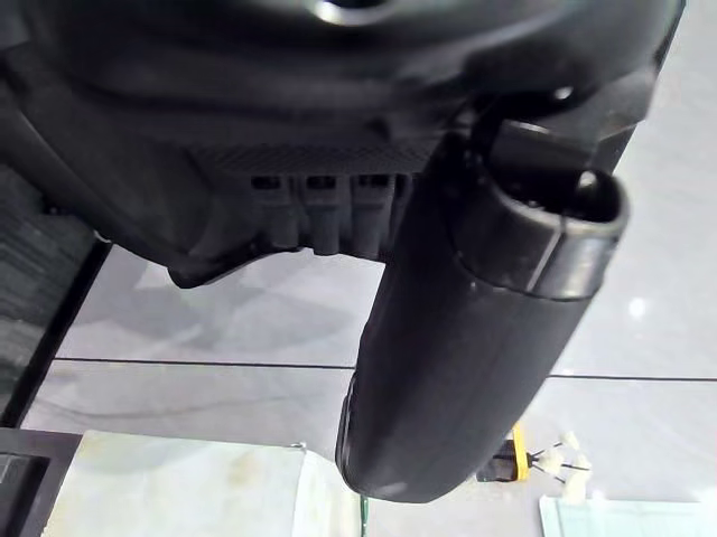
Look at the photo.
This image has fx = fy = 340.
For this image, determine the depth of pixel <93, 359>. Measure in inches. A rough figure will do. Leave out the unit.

32

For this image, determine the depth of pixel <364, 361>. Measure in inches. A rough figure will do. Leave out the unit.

3

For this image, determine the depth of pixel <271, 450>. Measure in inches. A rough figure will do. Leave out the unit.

8

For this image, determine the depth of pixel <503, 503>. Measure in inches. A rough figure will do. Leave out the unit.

23

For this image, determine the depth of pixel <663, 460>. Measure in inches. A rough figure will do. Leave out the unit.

23

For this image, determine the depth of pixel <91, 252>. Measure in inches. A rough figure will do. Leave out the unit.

37

